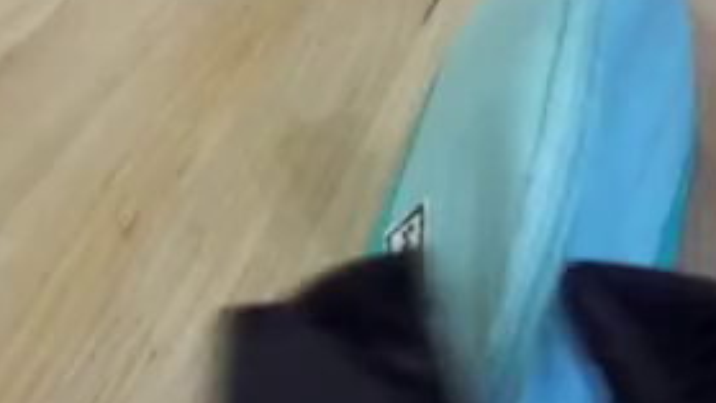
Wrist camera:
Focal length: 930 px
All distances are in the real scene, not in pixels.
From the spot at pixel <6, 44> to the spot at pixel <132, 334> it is 14.5 centimetres.
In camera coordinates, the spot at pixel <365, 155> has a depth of 33.5 centimetres.
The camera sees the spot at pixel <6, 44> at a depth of 34.9 centimetres.
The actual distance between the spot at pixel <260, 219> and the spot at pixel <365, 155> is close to 5.0 centimetres.
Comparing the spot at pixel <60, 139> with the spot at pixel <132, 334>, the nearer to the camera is the spot at pixel <132, 334>.
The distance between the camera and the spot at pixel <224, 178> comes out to 31.7 centimetres.
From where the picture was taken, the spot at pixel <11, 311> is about 26.9 centimetres away.
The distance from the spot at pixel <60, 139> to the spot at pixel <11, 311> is 7.4 centimetres.
